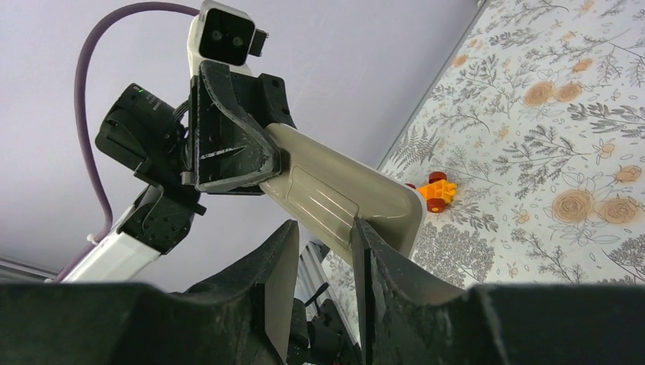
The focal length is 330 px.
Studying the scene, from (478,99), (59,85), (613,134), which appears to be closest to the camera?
(613,134)

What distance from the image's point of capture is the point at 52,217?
65.7 centimetres

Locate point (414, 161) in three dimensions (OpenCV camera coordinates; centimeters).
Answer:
(16.7, -4.7, 62.1)

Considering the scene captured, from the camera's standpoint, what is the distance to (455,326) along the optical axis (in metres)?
0.037

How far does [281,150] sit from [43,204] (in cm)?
69.7

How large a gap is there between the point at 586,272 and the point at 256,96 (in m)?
0.350

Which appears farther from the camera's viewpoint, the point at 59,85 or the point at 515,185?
the point at 59,85

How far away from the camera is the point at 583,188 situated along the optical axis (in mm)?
349

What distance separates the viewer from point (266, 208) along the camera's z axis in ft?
2.546

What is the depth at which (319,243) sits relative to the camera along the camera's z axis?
32.31 inches

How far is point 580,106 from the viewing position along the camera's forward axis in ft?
1.287

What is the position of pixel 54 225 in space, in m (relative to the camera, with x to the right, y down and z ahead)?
(-0.553, 0.080, 0.663)

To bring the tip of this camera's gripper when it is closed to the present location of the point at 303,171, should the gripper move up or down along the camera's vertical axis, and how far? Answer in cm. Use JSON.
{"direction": "up", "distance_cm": 2.7}

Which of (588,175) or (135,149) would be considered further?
(588,175)

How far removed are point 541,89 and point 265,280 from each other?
50.9cm

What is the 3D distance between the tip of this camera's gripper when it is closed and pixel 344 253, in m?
0.024

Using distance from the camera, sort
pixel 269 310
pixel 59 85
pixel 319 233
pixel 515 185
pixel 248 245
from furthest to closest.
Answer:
1. pixel 248 245
2. pixel 59 85
3. pixel 515 185
4. pixel 319 233
5. pixel 269 310

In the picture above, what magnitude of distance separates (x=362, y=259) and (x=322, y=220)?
0.245 feet

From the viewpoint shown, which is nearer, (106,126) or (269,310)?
(269,310)

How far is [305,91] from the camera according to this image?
0.704 metres

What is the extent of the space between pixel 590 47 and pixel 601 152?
0.161 metres

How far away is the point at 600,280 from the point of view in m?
0.301

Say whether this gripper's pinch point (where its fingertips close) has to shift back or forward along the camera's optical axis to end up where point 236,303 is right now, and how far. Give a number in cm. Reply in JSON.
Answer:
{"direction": "back", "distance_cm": 9.4}

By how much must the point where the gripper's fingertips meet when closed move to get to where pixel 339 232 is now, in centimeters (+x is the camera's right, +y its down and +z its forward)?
(0.8, 0.5, 1.8)

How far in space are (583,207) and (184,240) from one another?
72.6 cm

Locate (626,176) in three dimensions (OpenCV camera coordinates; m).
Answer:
(0.297, -0.010, 0.321)

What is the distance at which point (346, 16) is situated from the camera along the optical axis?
2.208 ft
